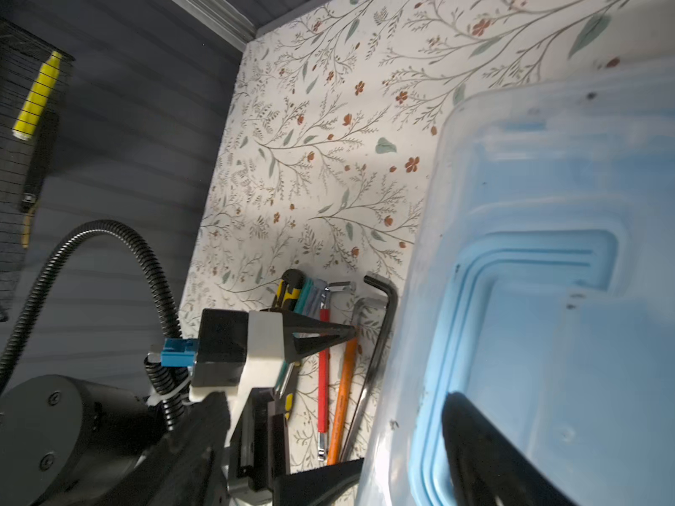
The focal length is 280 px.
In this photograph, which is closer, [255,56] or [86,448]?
[86,448]

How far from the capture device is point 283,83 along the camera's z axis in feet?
1.627

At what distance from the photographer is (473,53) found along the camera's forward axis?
0.270 metres

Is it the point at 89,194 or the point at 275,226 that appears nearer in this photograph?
the point at 275,226

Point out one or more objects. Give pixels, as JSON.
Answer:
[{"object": "handle", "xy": [537, 254]}]

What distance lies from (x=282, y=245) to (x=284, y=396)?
0.641ft

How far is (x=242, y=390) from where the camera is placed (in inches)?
6.33

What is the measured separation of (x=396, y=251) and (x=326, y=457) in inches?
8.99

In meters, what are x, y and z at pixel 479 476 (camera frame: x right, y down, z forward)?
(0.037, 0.054, 0.075)

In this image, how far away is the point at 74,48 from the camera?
479mm

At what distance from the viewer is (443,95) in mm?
286

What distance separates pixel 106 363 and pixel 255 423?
62.5 cm

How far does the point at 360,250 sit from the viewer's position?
33.1 centimetres

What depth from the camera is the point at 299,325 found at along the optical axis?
25.3 centimetres

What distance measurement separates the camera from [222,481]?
171mm

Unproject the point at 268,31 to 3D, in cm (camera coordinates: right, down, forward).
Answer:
(-14.0, -41.9, 56.4)

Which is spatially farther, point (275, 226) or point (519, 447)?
point (275, 226)

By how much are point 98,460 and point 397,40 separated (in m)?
0.436
